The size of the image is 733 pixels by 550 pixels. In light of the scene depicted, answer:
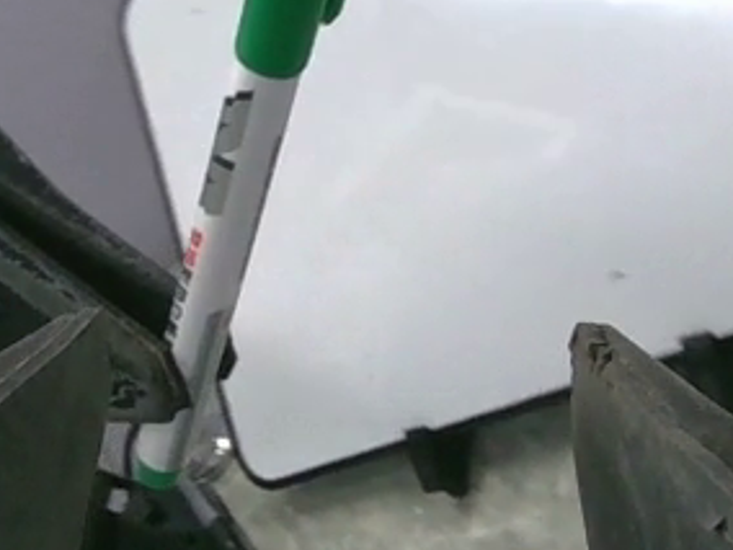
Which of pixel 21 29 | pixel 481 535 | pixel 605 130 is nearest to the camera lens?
pixel 605 130

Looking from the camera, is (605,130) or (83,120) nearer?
(605,130)

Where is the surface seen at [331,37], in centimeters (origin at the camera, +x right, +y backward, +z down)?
(-1.7, -54.0, -11.6)

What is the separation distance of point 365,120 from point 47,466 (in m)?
0.41

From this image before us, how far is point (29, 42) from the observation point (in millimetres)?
797

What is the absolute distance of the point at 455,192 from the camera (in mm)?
499

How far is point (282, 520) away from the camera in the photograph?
2.052 feet

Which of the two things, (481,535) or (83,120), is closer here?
(481,535)

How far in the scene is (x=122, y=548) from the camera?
1.989ft

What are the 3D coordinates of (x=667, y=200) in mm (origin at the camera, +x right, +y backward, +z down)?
(115, -428, -29)

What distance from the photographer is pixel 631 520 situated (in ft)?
0.37

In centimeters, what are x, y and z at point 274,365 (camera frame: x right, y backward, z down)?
(-4.8, -59.5, 4.7)

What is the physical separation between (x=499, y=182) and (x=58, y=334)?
1.188 ft

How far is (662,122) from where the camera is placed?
0.42 metres

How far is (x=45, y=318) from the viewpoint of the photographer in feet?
0.66

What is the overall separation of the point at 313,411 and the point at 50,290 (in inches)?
15.26

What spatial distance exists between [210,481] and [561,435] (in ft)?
0.88

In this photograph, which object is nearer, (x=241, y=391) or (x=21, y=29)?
(x=241, y=391)

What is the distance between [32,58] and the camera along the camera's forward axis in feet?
2.63

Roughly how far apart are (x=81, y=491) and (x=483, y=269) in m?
0.36

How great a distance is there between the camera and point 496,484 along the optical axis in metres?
0.52

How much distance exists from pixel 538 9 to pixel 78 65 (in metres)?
0.46

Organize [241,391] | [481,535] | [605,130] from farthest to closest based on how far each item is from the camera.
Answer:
[241,391] > [481,535] > [605,130]
